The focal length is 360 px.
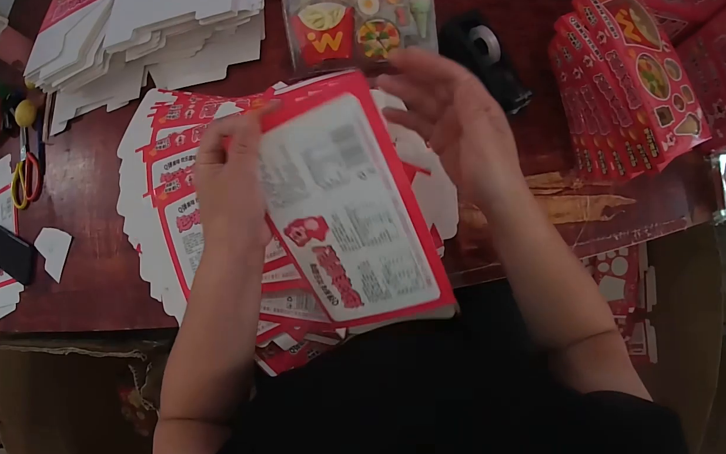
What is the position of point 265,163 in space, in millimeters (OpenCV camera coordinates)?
(-76, -50, 273)

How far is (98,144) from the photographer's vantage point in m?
0.470

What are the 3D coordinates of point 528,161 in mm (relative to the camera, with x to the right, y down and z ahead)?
(225, -89, 448)

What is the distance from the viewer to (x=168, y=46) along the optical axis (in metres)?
0.467

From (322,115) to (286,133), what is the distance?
0.031 metres

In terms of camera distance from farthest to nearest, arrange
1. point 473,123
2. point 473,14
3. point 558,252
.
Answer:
point 473,14
point 558,252
point 473,123

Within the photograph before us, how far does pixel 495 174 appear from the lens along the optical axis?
26.5 cm

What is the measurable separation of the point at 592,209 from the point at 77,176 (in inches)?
31.93

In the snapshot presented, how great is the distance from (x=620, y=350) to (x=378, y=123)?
0.322 m

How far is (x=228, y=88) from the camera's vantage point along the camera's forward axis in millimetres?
469

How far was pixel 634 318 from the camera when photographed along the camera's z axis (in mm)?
851

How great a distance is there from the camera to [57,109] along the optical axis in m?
0.468

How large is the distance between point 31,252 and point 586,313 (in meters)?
0.830

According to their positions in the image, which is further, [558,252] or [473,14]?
[473,14]

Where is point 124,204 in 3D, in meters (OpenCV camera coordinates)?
(-0.315, -0.029, 0.403)

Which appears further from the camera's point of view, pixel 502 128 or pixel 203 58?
pixel 203 58

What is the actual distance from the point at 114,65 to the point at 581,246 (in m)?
0.794

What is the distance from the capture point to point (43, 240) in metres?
0.452

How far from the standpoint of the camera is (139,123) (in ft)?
1.392

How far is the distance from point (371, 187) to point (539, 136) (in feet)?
1.029

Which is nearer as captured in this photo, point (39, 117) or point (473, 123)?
point (473, 123)

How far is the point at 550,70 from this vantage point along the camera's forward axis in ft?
1.492

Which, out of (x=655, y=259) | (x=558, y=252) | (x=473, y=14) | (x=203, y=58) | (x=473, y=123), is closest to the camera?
(x=473, y=123)
